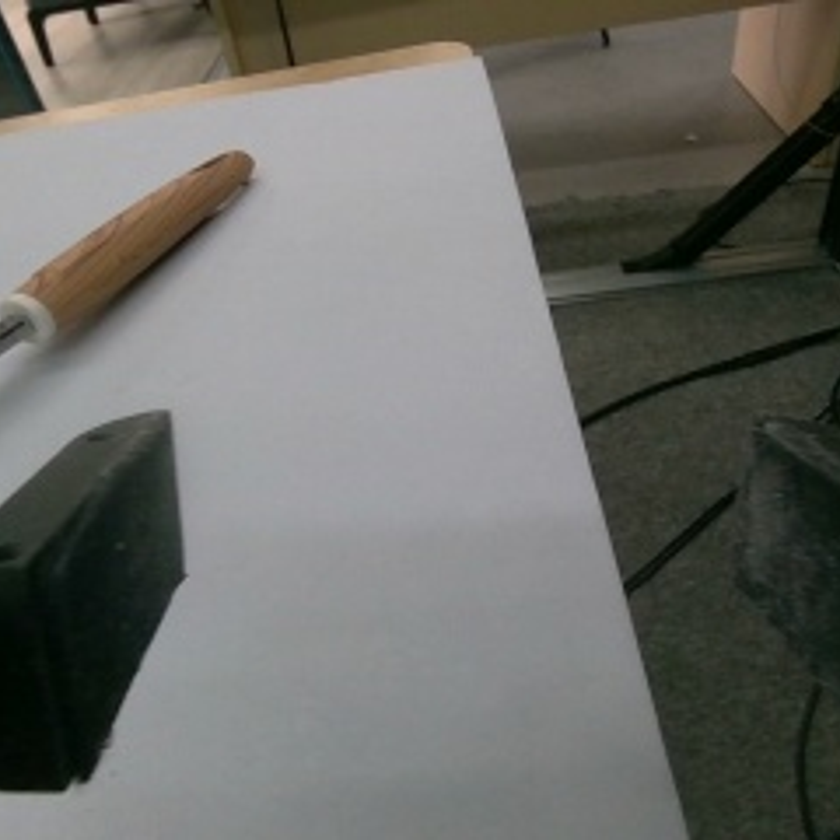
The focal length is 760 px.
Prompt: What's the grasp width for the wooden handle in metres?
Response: 0.019 m

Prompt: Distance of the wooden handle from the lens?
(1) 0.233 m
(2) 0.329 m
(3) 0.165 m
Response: (1)

